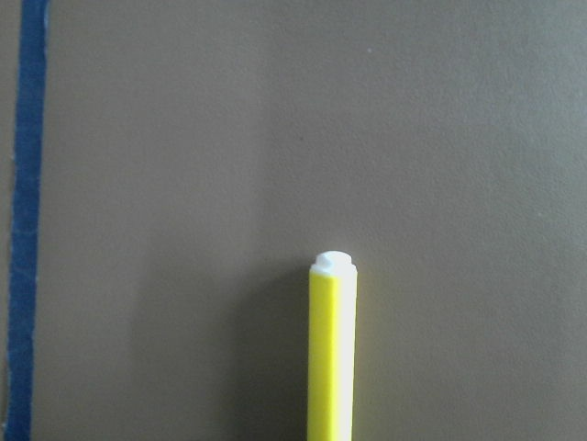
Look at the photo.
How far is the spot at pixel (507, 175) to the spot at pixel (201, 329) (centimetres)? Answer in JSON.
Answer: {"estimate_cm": 12.3}
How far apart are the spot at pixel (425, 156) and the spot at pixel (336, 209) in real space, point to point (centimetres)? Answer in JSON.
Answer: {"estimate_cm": 3.6}
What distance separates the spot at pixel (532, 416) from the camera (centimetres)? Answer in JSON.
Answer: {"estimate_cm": 15.6}
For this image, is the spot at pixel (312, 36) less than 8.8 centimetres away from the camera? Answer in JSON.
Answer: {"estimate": false}
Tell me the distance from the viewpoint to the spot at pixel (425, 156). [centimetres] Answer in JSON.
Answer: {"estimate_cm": 15.0}
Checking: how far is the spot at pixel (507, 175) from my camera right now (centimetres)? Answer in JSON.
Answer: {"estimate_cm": 15.0}
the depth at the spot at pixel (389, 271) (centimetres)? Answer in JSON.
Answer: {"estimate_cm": 15.3}
